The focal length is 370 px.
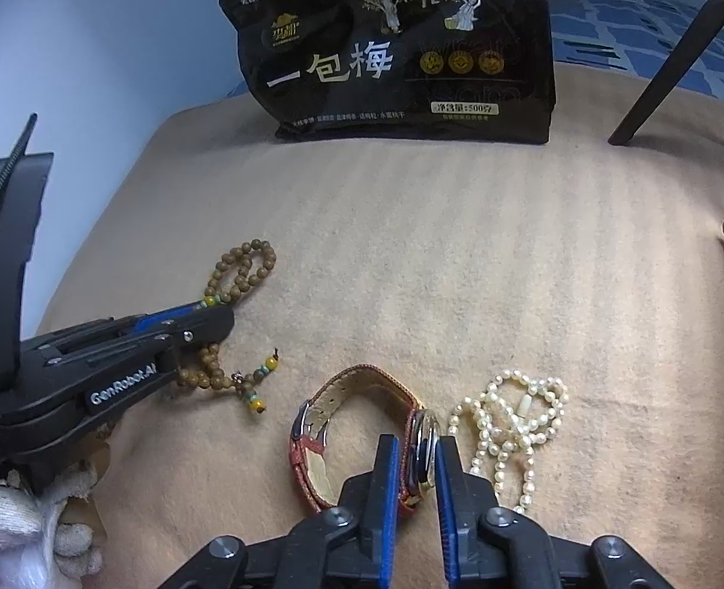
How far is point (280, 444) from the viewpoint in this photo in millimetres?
156

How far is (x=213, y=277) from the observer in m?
0.23

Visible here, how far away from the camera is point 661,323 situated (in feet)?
0.41

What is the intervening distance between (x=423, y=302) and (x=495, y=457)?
0.08m

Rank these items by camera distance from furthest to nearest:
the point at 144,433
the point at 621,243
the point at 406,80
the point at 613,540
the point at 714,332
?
the point at 406,80
the point at 144,433
the point at 621,243
the point at 714,332
the point at 613,540

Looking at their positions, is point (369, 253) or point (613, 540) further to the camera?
point (369, 253)

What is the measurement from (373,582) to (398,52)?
27.8 cm

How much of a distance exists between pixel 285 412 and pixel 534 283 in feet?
0.43

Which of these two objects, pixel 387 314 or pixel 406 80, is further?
pixel 406 80

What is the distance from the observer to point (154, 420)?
190 mm

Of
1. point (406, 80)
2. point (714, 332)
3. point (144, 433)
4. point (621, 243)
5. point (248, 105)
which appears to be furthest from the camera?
point (248, 105)

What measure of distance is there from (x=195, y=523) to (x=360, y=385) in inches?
4.47

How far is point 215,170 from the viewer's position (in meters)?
0.33

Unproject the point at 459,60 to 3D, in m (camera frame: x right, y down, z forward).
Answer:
(0.056, -0.156, 0.201)

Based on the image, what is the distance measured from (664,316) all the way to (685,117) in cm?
22.7

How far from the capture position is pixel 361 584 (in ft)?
0.18

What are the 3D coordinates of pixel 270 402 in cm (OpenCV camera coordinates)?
(-4.6, 5.1, 17.0)

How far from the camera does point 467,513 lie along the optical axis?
2.74 inches

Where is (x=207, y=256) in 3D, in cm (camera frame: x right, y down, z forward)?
(-11.4, -3.1, 25.4)

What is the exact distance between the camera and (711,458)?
3.37 inches

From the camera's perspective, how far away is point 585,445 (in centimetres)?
11.2

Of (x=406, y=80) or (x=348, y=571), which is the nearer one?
(x=348, y=571)

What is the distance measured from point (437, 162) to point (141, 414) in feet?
0.82
